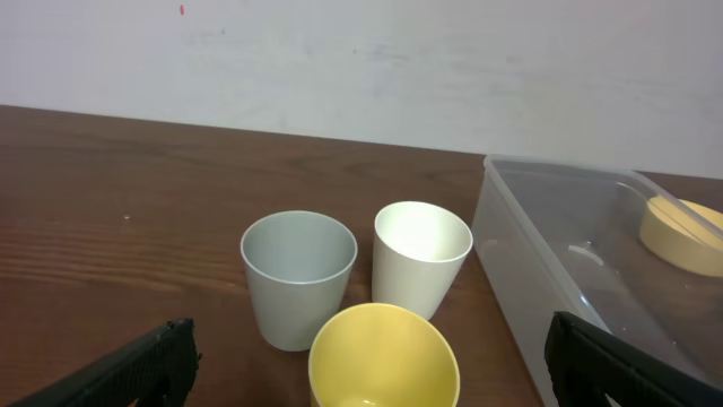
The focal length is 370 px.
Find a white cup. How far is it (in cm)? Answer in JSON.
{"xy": [423, 239], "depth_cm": 32.2}
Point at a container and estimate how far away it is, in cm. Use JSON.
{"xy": [626, 286], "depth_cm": 38.1}
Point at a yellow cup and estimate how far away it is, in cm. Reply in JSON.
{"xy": [382, 363], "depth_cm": 22.7}
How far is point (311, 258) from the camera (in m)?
0.29
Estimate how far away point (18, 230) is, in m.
0.34
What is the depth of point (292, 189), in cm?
46.2
